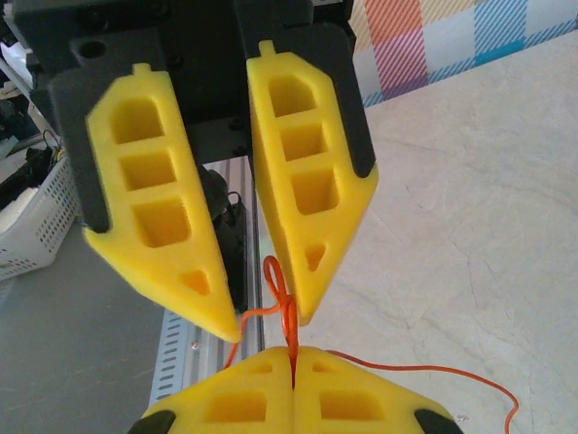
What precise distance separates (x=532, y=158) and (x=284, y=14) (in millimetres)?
473

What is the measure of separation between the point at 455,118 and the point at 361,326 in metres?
0.36

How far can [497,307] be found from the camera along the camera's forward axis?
1.157 feet

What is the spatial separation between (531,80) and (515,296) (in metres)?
0.38

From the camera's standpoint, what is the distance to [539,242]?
1.261 feet

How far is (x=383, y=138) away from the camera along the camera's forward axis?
59.8 centimetres

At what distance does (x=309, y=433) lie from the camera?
57mm

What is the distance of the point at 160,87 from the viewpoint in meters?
0.09

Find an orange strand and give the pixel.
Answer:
(285, 307)

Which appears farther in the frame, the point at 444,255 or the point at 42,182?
the point at 42,182

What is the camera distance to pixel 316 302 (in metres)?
0.09

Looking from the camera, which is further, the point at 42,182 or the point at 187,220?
the point at 42,182

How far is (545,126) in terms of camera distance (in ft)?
1.63

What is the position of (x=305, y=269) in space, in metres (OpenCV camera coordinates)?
(0.004, 0.012, 0.088)

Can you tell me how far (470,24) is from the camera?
0.66m

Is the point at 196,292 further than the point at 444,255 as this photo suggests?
No

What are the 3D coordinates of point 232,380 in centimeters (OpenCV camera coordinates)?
(-1.1, 3.2, 7.3)

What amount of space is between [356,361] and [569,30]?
0.72 meters
